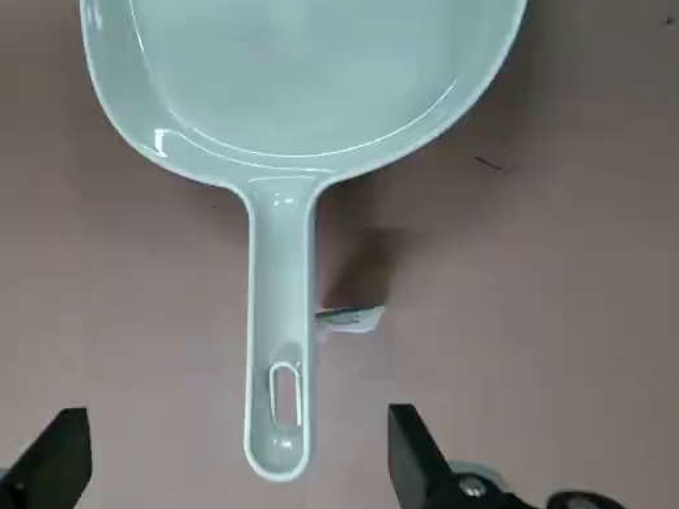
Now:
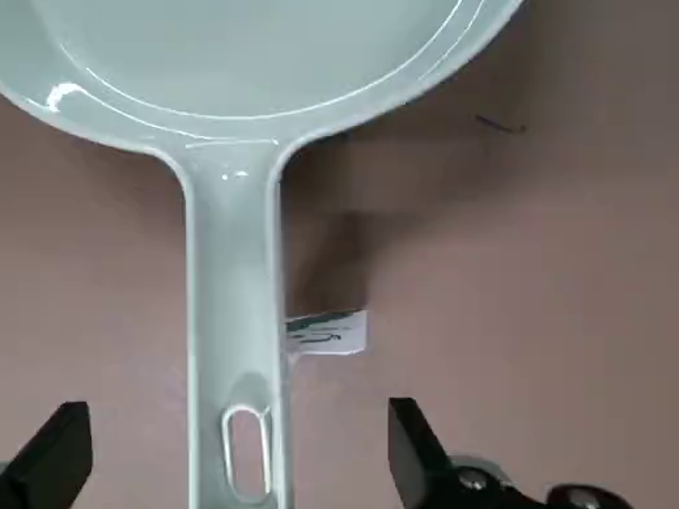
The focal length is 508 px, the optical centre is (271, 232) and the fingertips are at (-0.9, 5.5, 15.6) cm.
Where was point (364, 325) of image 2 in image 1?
[380, 314]
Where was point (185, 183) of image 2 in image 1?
[248, 208]
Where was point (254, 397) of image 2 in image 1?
[292, 358]
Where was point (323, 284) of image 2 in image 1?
[354, 283]
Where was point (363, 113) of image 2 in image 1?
[378, 159]
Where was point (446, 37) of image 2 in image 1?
[444, 104]
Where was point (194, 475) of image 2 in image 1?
[248, 408]
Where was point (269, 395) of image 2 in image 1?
[302, 357]
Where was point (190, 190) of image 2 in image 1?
[252, 213]
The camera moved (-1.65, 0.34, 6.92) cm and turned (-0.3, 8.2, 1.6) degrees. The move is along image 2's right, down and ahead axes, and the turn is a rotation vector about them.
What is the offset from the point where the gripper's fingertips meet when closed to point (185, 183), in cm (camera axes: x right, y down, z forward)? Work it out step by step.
Match in image 1: (248, 208)
Lens distortion: small
With the camera's turn undone = (248, 208) rotated by (0.3, -8.2, -1.6) degrees = (173, 207)
Disparity in y = 207 − 183 = 24 px
Pixels from centre = 207 − 232 = -25 px
Depth = (focal length × move down − pixels from centre × move ahead) / disparity = (508 × 0.34 − (-25) × 6.92) / 24 = (172.72 − (-173)) / 24 = 345.72 / 24 = 14.4 cm
Right of the camera = (x − centre x) × depth / focal length = (185 − 271) × 14.4 / 508 = -2.4 cm
Down from the camera = (y − centre y) × depth / focal length = (183 − 232) × 14.4 / 508 = -1.4 cm
From the fingertips = (right, down, depth) − fingertips = (-2.4, -1.4, 14.4) − (-0.9, 5.5, 15.6) = (-1.5, -6.9, -1.2) cm
Between the fingers? no
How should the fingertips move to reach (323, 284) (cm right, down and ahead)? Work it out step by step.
Match in image 1: (354, 283)
Lens distortion: small
With the camera's turn undone = (354, 283) rotated by (0.3, -8.2, -1.6) degrees = (282, 278)
Disparity in x = 282 − 323 = -41 px
Pixels from centre = 282 − 271 = 11 px
Depth = (focal length × move right − pixels from centre × move ahead) / disparity = (508 × (-1.65) − 11 × 6.92) / (-41) = (-838.2 − 76.12) / (-41) = -914.32 / (-41) = 22.3 cm
Right of the camera = (x − centre x) × depth / focal length = (323 − 271) × 22.3 / 508 = 2.3 cm
Down from the camera = (y − centre y) × depth / focal length = (284 − 232) × 22.3 / 508 = 2.3 cm
From the fingertips = (right, down, depth) − fingertips = (2.3, 2.3, 22.3) − (-0.9, 5.5, 15.6) = (3.2, -3.2, 6.7) cm
Between the fingers? no
